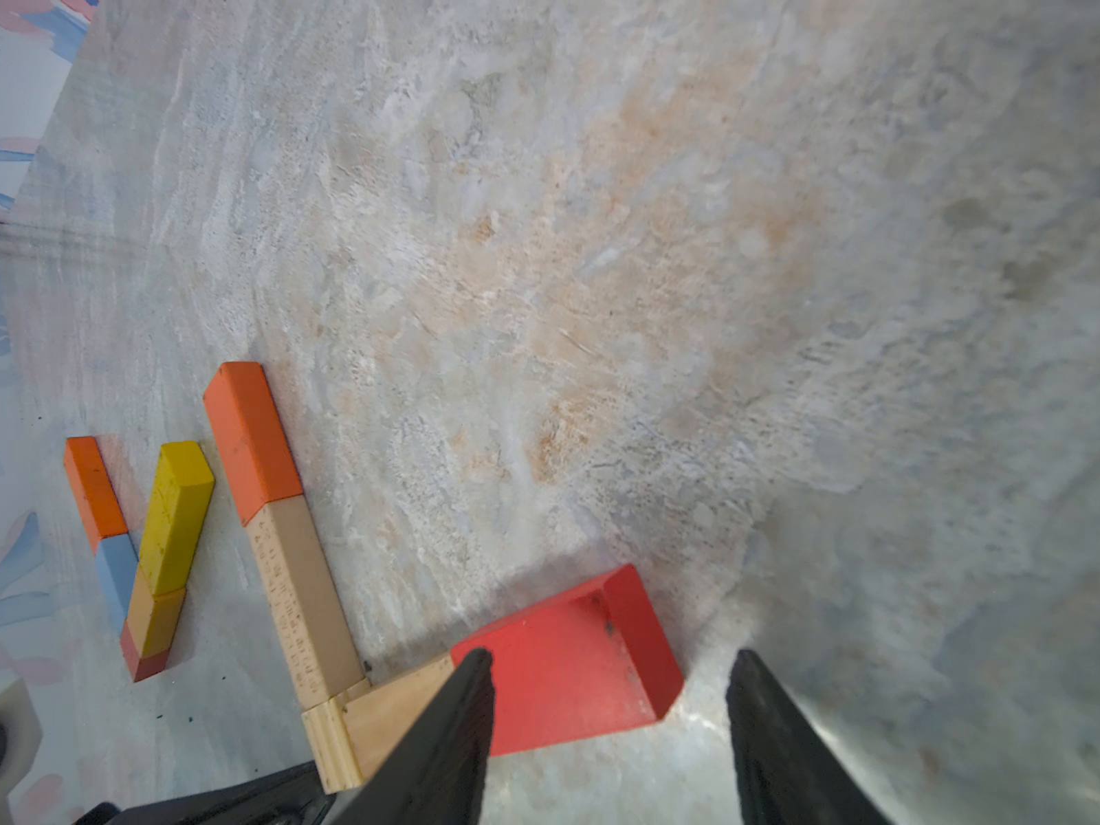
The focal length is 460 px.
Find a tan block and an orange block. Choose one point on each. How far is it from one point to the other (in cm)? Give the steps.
Tan block: at (303, 603), depth ≈ 18.0 cm
Orange block: at (248, 436), depth ≈ 18.9 cm
Offset in the image plane ≈ 6.6 cm
Depth offset = 18.9 - 18.0 = 0.9 cm
Total distance = sqrt(offset in the image plane^2 + depth offset^2) = sqrt(6.6^2 + 0.9^2) = 6.7 cm
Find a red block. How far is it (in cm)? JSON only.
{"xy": [587, 674], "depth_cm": 10.8}
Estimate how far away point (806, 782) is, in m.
0.062
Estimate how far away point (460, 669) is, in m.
0.087
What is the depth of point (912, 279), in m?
0.081
